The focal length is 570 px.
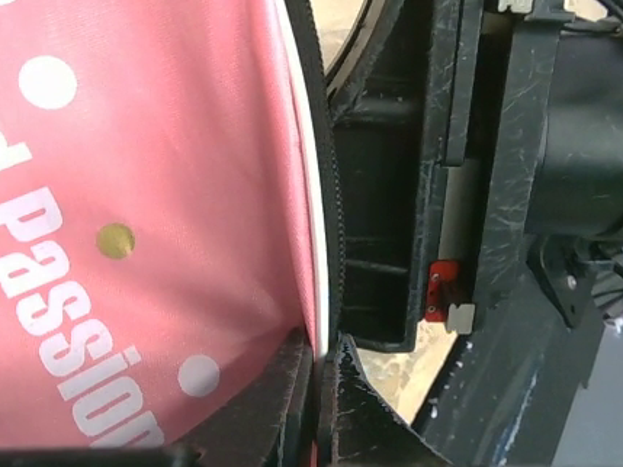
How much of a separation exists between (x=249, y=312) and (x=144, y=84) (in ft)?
0.188

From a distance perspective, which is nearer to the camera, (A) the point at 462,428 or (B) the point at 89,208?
(B) the point at 89,208

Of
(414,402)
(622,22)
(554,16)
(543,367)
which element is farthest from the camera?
(543,367)

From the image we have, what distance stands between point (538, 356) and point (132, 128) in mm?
305

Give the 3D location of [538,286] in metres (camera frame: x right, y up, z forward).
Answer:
(0.152, -0.035, 0.367)

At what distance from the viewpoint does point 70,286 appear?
130mm

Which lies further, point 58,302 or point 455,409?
point 455,409

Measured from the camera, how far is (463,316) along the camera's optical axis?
0.142m

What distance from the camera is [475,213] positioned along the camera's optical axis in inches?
5.38

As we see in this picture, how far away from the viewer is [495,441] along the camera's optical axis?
306mm

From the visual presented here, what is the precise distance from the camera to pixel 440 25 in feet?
0.381

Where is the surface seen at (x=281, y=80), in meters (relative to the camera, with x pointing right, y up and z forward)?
(-0.006, 0.033, 0.124)

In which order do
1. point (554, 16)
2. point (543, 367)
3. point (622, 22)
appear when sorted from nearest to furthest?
point (554, 16) < point (622, 22) < point (543, 367)

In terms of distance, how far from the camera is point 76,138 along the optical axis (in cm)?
12.8

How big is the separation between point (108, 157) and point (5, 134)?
0.020m

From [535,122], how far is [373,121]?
36 mm

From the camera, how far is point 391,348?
0.149 meters

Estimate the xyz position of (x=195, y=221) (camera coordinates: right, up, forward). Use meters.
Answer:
(-0.027, 0.003, 0.135)

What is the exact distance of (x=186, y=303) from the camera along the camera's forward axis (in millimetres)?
137

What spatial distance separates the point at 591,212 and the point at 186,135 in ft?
0.338

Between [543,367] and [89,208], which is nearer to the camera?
[89,208]

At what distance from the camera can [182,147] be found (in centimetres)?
13.3

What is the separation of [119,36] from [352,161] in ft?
0.193
